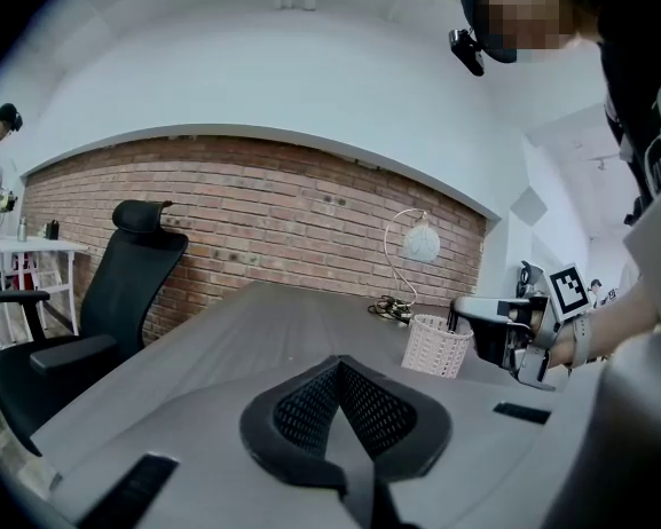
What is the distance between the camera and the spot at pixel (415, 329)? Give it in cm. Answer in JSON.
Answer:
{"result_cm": 21.7}
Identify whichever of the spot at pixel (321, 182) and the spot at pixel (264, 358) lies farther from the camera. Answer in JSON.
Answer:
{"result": "spot at pixel (321, 182)"}
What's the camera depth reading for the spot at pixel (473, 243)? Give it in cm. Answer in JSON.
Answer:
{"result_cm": 98.5}
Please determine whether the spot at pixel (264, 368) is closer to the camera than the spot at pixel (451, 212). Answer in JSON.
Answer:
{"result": true}
